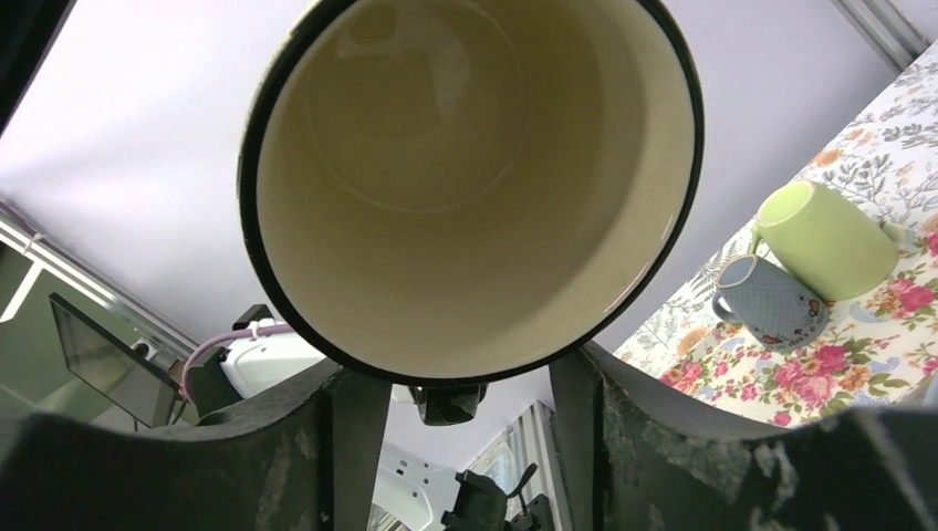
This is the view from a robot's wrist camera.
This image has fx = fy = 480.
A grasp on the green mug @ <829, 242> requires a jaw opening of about 8.2 cm.
